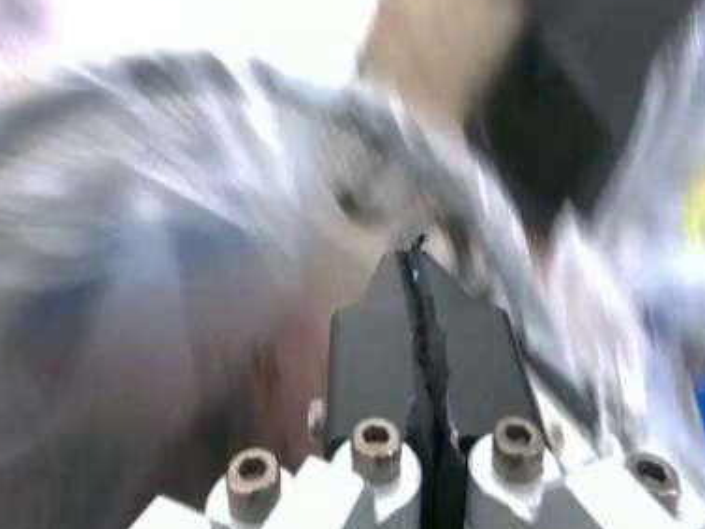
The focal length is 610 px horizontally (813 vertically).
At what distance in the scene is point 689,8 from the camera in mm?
590

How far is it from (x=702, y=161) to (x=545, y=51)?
0.648 ft

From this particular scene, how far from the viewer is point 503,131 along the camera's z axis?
786mm

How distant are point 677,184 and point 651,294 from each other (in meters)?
0.095

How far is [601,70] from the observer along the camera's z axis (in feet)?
2.193

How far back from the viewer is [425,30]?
0.965m

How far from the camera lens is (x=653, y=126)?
63.2 centimetres

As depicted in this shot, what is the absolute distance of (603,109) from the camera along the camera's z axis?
670 mm

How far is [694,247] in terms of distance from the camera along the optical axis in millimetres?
679

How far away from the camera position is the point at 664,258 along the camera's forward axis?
0.688 m

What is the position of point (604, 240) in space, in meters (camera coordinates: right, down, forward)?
(0.285, -0.020, 0.682)

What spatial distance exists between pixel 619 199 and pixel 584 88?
0.102 meters

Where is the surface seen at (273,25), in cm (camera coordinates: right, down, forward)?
(-7.3, -16.8, 57.7)

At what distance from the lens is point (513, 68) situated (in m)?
0.768

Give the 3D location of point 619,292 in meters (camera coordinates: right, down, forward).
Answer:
(0.295, 0.023, 0.666)
